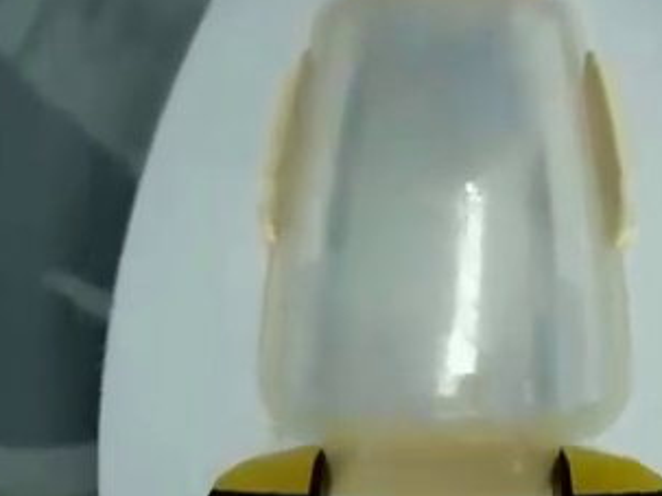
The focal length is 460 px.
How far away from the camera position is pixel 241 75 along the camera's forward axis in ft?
0.956

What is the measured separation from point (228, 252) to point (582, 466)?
203 millimetres

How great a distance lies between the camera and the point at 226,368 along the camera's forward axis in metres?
0.227

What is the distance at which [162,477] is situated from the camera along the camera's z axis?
0.215 m

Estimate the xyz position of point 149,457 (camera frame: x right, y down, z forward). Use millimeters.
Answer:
(-104, 111, 220)

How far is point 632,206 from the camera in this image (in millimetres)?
205

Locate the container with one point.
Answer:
[448, 219]

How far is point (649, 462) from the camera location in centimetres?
16.2

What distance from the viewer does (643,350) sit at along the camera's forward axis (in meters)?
0.180

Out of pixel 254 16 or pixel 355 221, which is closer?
pixel 355 221

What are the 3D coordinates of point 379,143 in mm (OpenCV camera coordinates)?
(19, -42, 183)

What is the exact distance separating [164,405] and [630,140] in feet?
0.974

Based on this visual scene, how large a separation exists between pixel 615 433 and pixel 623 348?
0.137 feet

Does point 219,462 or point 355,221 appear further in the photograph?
point 219,462

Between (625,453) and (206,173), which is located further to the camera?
(206,173)

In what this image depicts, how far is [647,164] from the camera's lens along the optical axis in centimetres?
21.0

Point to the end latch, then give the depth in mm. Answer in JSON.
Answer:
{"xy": [442, 477], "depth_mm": 107}

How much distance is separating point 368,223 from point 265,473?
0.102 meters

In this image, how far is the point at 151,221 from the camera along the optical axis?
0.267 m
